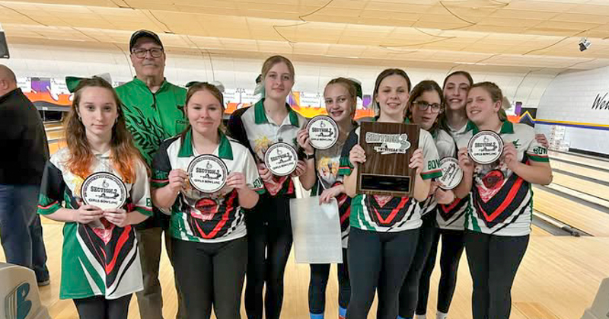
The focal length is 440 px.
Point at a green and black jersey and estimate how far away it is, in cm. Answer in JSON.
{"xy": [97, 240], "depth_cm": 169.2}
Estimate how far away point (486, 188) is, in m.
2.055
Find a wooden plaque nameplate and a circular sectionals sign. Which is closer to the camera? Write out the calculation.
Wooden plaque nameplate: at (387, 158), depth ≈ 186.0 cm
Circular sectionals sign: at (103, 191), depth ≈ 164.4 cm
Depths: 164.4 < 186.0
Closer: circular sectionals sign
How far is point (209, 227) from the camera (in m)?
1.814
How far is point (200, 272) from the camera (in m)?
1.833
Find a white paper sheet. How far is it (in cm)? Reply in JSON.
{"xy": [316, 231], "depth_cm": 214.2}
